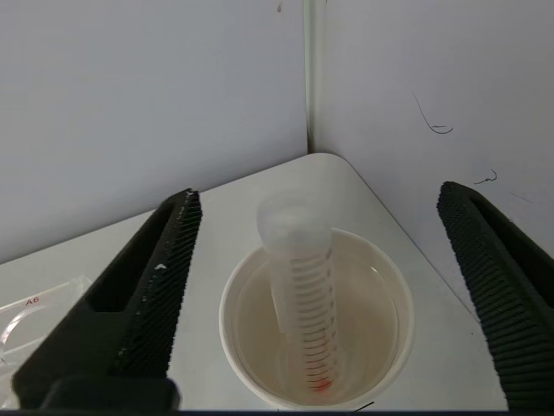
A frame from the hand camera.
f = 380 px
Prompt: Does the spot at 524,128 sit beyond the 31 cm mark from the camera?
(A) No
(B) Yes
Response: (A) No

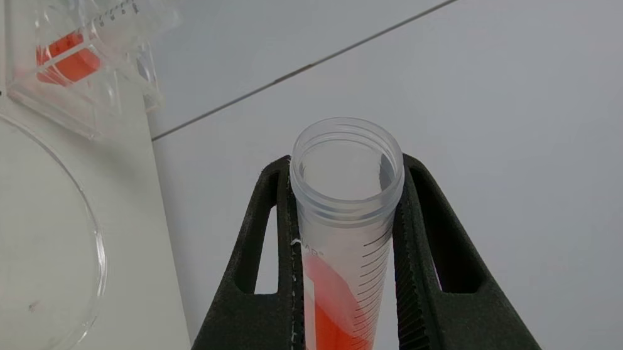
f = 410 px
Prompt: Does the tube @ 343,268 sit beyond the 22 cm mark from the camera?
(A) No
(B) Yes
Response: (A) No

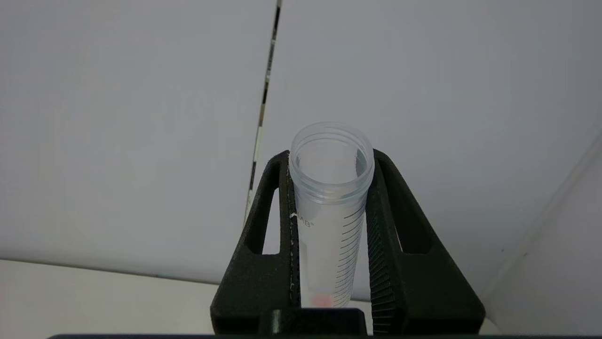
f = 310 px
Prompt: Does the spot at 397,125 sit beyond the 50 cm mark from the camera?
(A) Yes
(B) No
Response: (B) No

